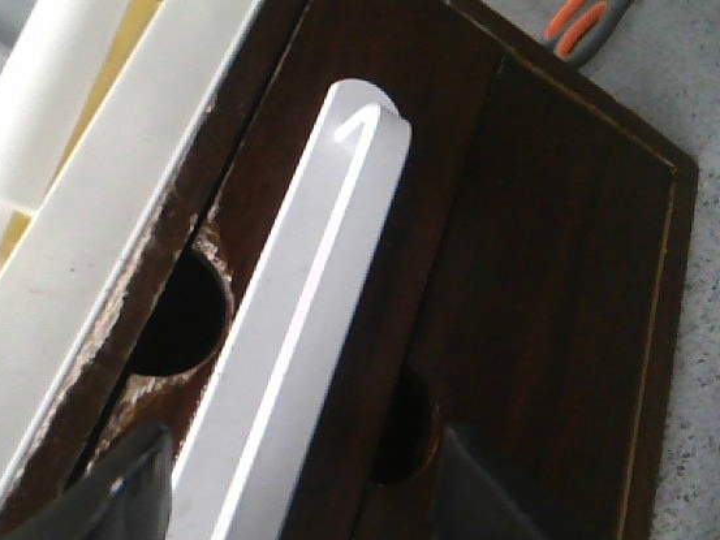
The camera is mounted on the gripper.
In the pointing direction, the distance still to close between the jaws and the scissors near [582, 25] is 0.375 meters.
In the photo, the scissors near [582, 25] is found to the right of the gripper.
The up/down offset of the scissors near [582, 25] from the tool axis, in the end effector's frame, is 0.084 meters up.
